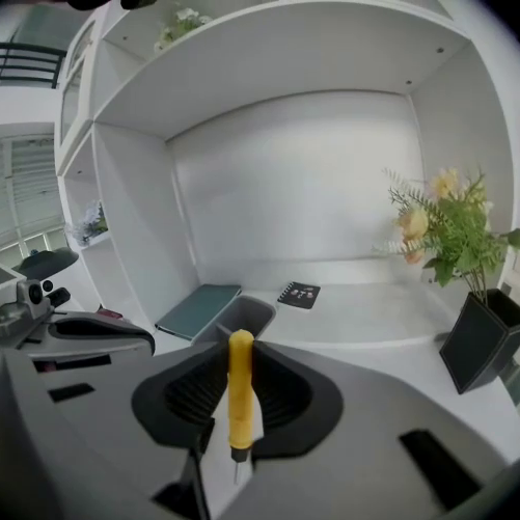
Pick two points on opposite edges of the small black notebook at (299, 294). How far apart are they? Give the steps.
Actual size ≈ 8.2 cm
Opposite edges: (282, 290), (316, 299)
Size in pixels = √((316 − 282)² + (299 − 290)²) = 35 px
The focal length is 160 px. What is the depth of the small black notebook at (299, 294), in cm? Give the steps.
Distance from the camera = focal length × actual size ÷ size in pixels = 160 × 8.2 ÷ 35 = 37.5 cm
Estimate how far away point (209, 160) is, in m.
0.391
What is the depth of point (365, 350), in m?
0.202
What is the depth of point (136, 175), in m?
0.309
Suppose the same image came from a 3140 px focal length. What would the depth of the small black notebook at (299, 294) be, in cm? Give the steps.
Distance from the camera = focal length × actual size ÷ size in pixels = 3140 × 8.2 ÷ 35 = 735.7 cm
